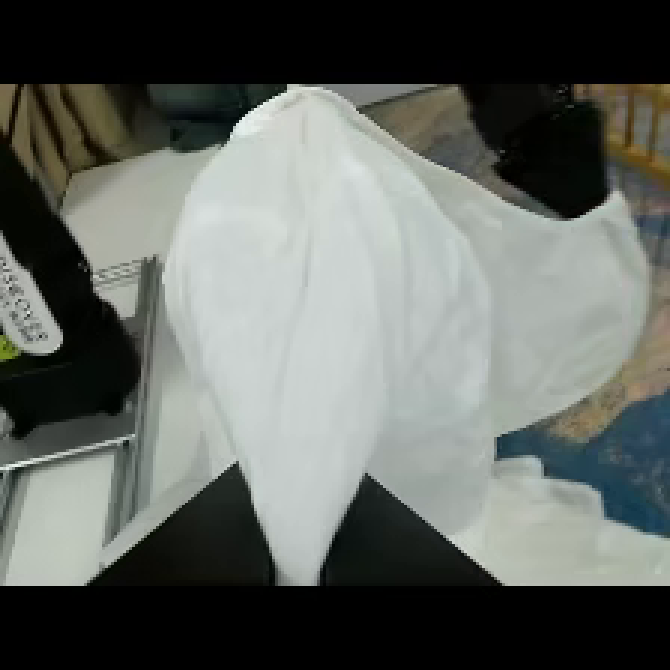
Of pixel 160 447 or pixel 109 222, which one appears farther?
pixel 109 222

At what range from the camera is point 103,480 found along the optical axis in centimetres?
67.5

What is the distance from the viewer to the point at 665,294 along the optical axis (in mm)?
641

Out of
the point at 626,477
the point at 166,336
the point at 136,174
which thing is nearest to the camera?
the point at 626,477

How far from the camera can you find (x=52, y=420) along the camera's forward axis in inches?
28.32

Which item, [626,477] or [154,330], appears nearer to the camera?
[626,477]

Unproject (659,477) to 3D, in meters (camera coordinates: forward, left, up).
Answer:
(0.524, -0.280, -0.080)

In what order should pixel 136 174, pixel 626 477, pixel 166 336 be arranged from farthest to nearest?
pixel 136 174, pixel 166 336, pixel 626 477

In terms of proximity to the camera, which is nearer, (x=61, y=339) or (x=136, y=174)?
(x=61, y=339)

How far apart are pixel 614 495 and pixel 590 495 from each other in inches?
0.67

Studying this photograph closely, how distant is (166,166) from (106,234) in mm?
178

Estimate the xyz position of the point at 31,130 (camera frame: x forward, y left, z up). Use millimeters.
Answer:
(1027, 387, 361)

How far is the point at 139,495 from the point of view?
64.9 cm

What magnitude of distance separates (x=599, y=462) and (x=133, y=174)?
2.779 feet

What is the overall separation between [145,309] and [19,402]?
20.1 cm

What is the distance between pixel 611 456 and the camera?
1.790 feet

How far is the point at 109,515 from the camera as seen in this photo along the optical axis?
63.9 centimetres

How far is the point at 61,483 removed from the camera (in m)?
0.69

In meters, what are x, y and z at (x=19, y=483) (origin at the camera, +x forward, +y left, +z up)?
(0.699, 0.276, -0.113)

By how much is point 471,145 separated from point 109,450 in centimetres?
60.7

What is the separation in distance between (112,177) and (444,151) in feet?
1.76

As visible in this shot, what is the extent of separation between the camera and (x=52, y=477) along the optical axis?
695mm

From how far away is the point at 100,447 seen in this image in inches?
27.33
